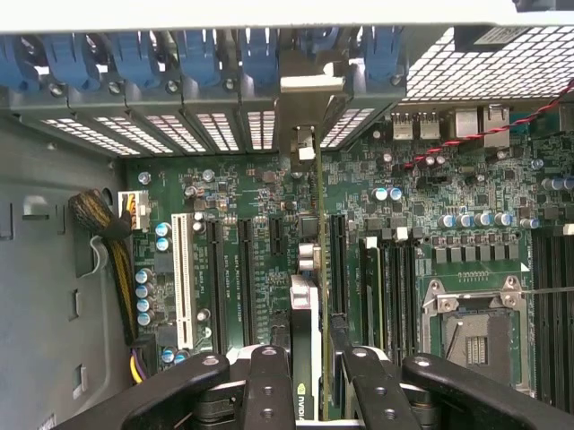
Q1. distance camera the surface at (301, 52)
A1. 0.123 meters

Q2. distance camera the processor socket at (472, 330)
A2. 0.243 meters

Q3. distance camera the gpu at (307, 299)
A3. 0.141 meters

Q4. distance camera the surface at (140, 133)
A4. 0.171 meters

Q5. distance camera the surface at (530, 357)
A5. 0.247 meters

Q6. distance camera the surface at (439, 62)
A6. 0.153 meters

